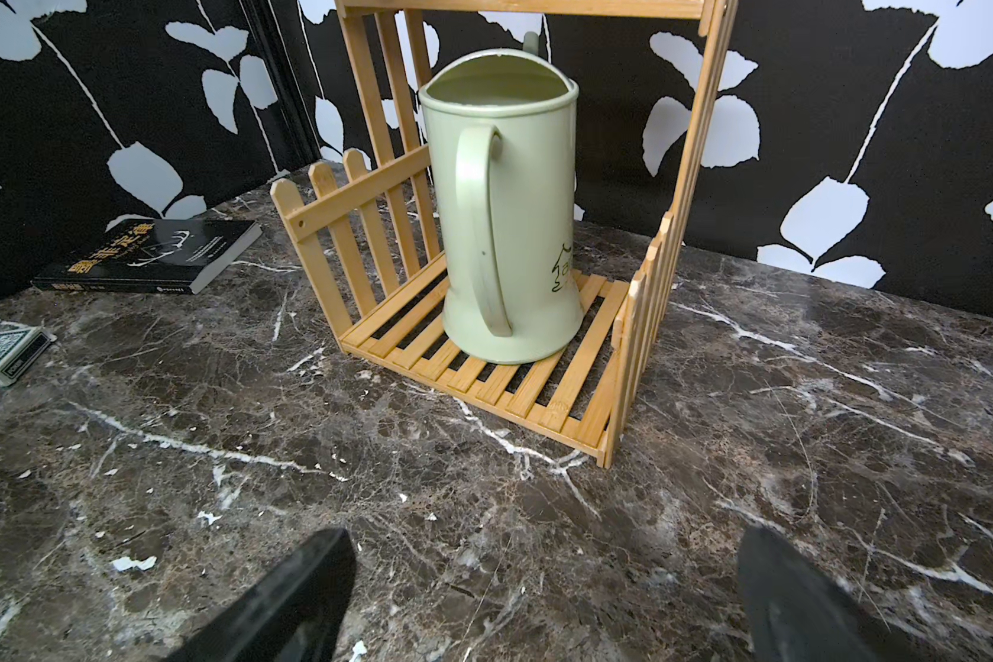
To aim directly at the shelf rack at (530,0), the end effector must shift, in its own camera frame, up.
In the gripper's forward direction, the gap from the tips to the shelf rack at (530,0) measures 9 in.
